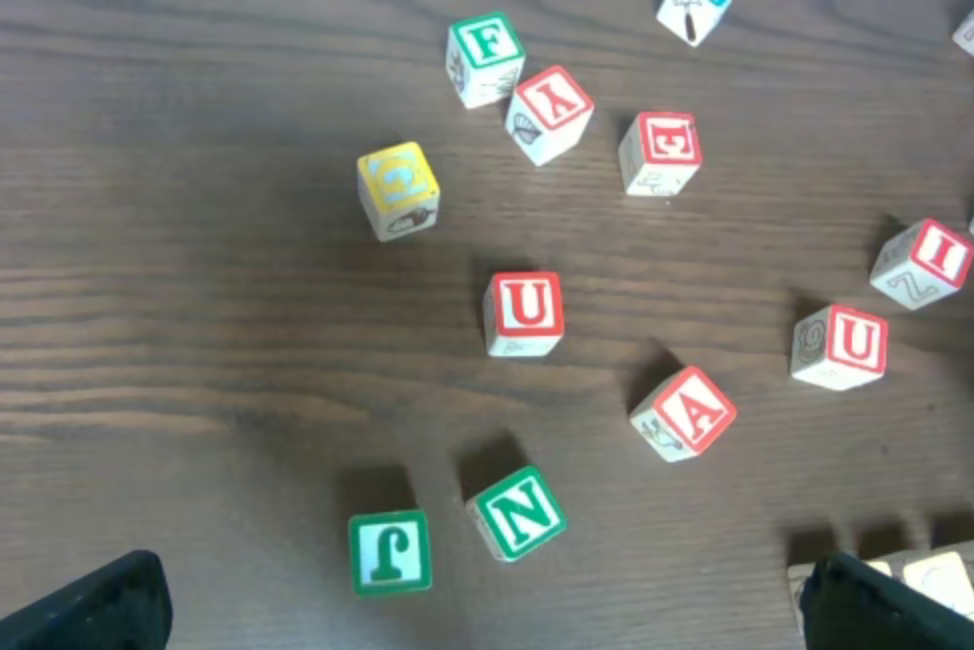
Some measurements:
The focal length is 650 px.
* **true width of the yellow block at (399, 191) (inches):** 1.4
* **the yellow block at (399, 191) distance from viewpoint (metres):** 0.294
